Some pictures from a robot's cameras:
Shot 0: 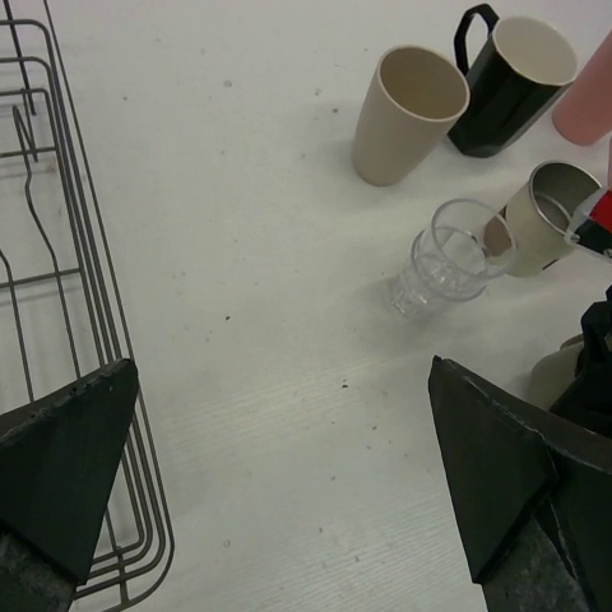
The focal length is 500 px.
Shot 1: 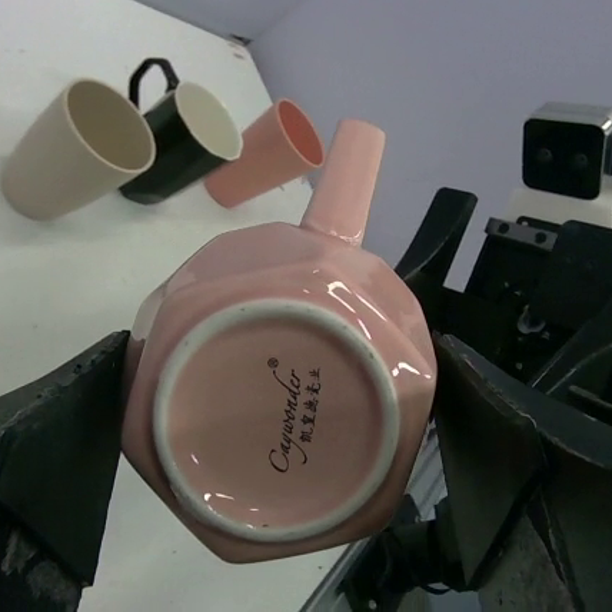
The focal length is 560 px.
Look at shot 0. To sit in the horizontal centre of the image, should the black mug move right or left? Left
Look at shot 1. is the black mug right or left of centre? Left
